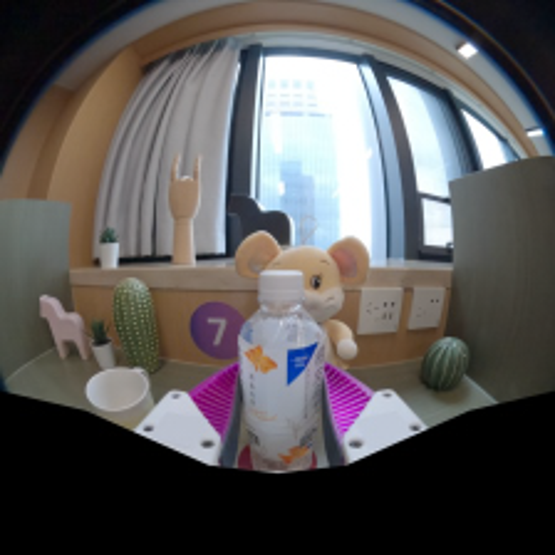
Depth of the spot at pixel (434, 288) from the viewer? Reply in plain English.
Somewhere near 0.358 metres.

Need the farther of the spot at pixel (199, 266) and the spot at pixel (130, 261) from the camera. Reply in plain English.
The spot at pixel (130, 261) is further.

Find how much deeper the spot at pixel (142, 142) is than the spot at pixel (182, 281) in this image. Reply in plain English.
About 0.241 metres.

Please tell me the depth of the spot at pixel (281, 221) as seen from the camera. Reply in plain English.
Depth: 0.415 metres.

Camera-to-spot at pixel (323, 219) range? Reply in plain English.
I'd estimate 1.006 metres.

